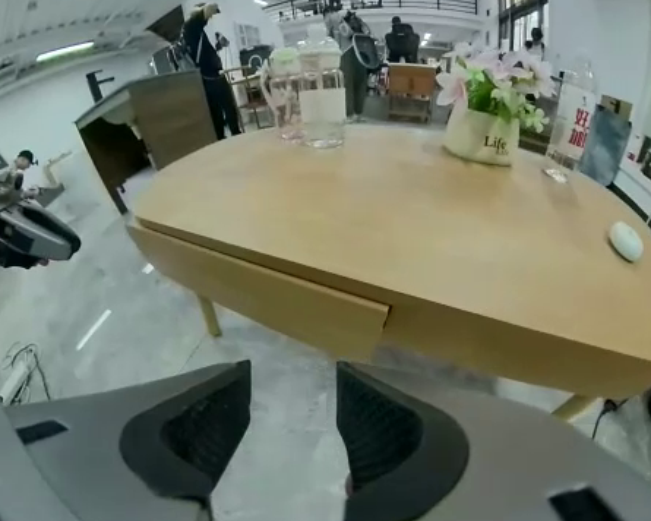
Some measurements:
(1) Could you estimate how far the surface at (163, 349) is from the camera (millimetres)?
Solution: Looks like 535 mm.
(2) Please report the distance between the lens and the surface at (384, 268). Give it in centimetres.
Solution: 15.5 cm from the camera.
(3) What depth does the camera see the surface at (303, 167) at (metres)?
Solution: About 0.303 m from the camera.
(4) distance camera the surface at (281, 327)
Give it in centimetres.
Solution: About 23.6 cm from the camera.
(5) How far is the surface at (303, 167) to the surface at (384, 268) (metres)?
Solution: About 0.216 m apart.
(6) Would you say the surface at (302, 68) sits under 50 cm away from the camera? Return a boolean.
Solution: true
